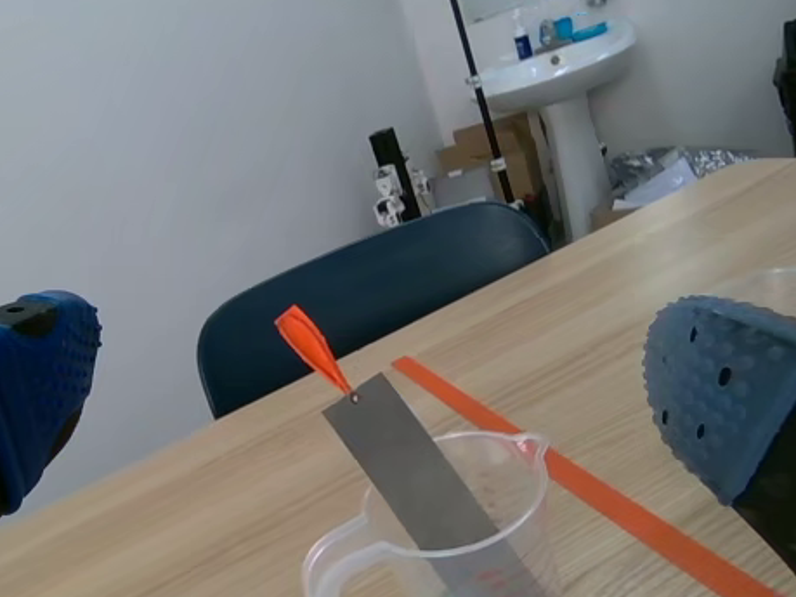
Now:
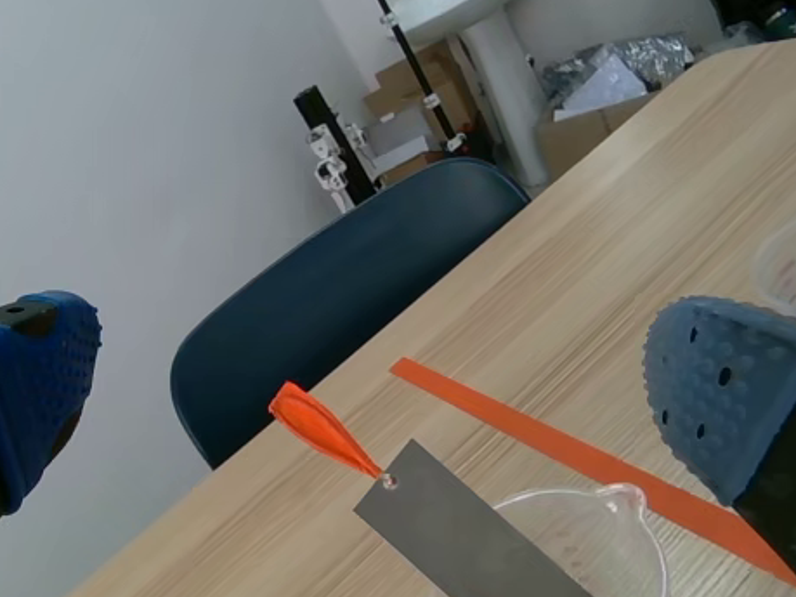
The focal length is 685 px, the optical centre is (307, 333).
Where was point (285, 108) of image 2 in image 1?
[359, 144]
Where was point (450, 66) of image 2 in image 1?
[525, 139]
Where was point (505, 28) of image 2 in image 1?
[584, 113]
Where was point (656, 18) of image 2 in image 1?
[732, 133]
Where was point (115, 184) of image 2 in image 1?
[188, 175]
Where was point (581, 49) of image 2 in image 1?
[654, 147]
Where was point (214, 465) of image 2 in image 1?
[217, 416]
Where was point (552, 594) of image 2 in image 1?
[463, 515]
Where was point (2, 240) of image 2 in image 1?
[78, 199]
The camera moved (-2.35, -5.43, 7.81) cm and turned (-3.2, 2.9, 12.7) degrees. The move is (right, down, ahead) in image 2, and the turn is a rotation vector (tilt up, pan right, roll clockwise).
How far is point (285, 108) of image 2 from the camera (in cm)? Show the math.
In image 1: (359, 144)
Lens distortion: small
With the camera's turn undone = (359, 144) rotated by (3.2, -2.9, -12.7) degrees = (277, 100)
Shift in x = 277 - 285 = -8 px, too small to triangulate
Estimated depth ≈ 205.2 cm
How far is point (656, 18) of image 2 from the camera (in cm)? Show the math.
In image 1: (732, 133)
Lens distortion: small
With the camera's turn undone = (732, 133) rotated by (3.2, -2.9, -12.7) degrees = (637, 12)
Shift in x = 637 - 656 = -19 px
Pixels from centre = 637 - 307 = 330 px
Depth = (focal length × move right - pixels from centre × move ahead) / shift = (685 × (-2.35) - 330 × 7.81) / (-19) = (-1609.75 - 2577.3) / (-19) = -4187.05 / (-19) = 220.4 cm
